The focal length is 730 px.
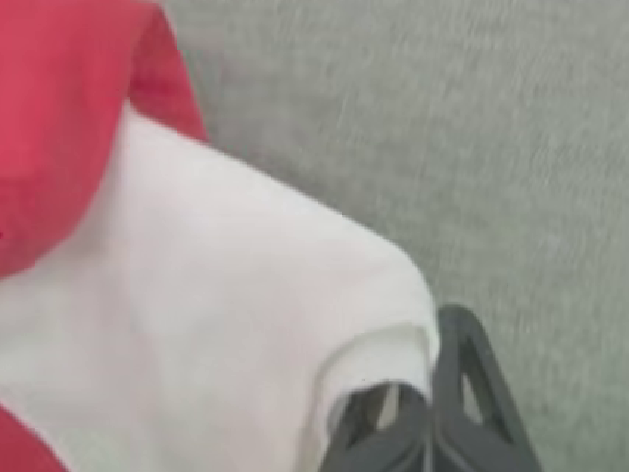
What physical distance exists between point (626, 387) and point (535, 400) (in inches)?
0.93

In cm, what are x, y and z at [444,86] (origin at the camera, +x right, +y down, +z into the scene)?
(3.5, -4.1, 19.6)

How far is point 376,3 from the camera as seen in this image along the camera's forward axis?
0.21 m

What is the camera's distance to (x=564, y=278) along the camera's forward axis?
177mm

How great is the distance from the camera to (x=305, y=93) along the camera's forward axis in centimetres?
19.1

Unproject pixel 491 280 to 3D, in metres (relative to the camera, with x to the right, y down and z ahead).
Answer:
(0.043, 0.011, 0.175)

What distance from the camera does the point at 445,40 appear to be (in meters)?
0.20

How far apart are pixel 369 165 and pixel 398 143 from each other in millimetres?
11

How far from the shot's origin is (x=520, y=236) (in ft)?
0.59

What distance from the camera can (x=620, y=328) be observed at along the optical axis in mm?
173

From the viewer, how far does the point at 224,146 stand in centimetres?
18.2

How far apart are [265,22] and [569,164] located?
0.09 m

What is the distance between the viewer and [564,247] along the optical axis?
0.18 metres

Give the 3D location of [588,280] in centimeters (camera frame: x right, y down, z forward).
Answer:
(6.9, 1.2, 17.7)

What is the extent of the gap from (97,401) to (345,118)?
90mm

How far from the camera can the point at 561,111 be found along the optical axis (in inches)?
7.77
